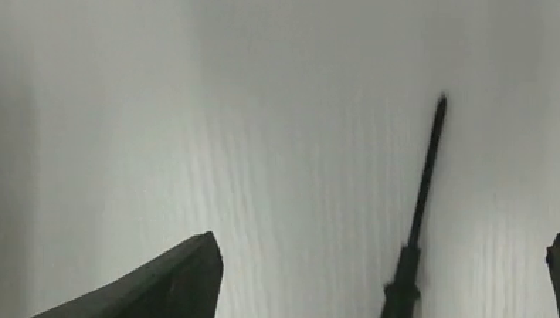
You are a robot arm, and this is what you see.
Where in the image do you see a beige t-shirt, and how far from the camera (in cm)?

No beige t-shirt in view.

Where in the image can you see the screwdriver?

(403, 290)

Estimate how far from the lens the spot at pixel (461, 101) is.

27.5 cm.

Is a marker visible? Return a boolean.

False

